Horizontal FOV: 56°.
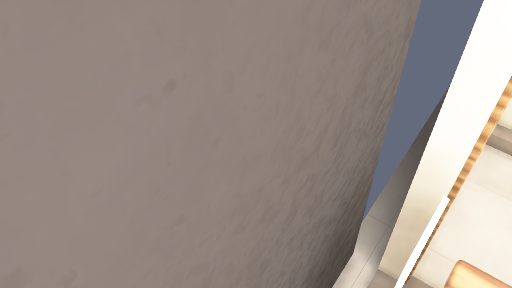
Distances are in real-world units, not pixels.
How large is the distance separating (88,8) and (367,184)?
124.9 centimetres

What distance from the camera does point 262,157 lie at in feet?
2.02

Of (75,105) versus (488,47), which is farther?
(488,47)

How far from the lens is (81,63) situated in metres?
0.29

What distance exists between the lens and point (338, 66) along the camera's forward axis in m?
0.70

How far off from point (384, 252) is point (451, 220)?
0.44 m

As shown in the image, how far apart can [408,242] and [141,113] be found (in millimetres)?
1436

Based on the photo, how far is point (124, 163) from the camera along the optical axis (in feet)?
1.23

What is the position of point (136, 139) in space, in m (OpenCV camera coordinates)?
(-0.093, -0.004, 0.373)

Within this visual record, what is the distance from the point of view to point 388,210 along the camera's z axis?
206.6cm

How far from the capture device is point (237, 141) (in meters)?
0.53

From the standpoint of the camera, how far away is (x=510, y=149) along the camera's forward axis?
2.17m

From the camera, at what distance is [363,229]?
2.02 meters

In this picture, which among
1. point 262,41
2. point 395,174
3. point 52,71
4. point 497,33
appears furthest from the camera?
point 395,174

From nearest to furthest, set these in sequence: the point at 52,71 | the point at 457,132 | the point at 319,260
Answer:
the point at 52,71, the point at 457,132, the point at 319,260

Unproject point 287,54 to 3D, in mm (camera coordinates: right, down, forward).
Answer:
(35, -100, 536)

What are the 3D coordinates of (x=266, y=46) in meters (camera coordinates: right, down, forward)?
(0.011, -0.098, 0.485)

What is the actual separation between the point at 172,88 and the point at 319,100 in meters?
0.36

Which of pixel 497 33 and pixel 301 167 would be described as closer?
pixel 301 167

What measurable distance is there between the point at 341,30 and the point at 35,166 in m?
0.46

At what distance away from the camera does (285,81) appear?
1.855 feet

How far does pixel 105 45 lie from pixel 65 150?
0.242ft

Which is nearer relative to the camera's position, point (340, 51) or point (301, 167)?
point (340, 51)
